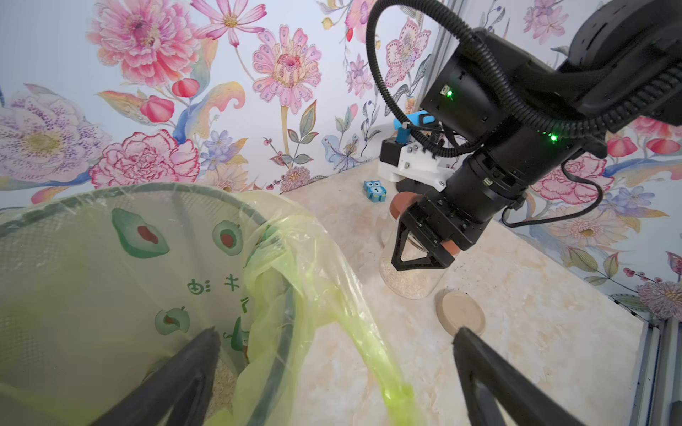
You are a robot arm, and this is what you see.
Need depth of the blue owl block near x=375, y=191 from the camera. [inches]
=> 26.1
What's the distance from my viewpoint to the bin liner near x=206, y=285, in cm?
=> 26.2
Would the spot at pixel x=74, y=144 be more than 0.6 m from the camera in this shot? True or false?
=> false
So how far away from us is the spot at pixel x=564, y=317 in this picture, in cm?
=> 48.0
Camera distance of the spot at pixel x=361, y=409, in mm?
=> 339
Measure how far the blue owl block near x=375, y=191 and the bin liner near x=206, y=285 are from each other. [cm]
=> 48.6
